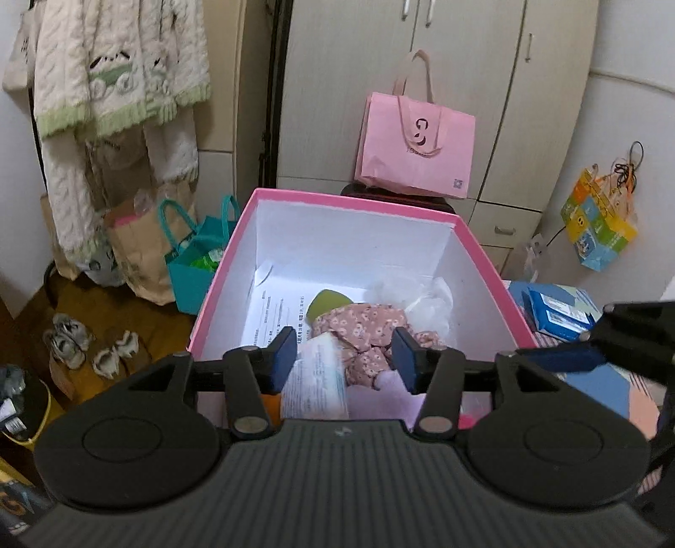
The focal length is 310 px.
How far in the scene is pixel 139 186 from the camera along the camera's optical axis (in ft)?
3.38

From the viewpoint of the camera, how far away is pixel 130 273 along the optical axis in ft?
2.73

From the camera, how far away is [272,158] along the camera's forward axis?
0.99 m

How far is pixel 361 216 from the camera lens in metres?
0.30

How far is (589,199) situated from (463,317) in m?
0.84

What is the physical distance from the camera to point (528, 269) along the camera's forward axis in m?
1.10

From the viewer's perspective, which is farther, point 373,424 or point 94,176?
point 94,176

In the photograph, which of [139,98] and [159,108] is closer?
[139,98]

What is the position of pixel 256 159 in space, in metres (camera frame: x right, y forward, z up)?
(-0.326, 1.161, 0.395)

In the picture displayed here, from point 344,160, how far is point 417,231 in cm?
69.8

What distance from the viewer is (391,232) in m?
0.31

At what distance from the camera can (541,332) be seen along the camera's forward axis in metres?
0.33

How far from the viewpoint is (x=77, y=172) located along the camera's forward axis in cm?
52.1

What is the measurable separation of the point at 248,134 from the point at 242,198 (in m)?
0.25

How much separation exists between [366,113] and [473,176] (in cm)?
44.7

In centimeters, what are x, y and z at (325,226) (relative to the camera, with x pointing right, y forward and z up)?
(-1.4, 30.6, 3.3)

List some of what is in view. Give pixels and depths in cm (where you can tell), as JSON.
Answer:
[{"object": "tissue pack", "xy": [317, 380]}, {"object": "blue pack", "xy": [557, 310], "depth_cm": 34.8}, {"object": "pink box", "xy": [350, 202], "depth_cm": 29.4}, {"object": "teal bag", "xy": [198, 261]}, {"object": "brown paper bag", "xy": [139, 249], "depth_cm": 79.4}, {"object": "wooden floor", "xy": [127, 312], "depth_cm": 103.6}]

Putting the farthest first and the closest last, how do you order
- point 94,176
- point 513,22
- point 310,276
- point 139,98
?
1. point 94,176
2. point 513,22
3. point 139,98
4. point 310,276
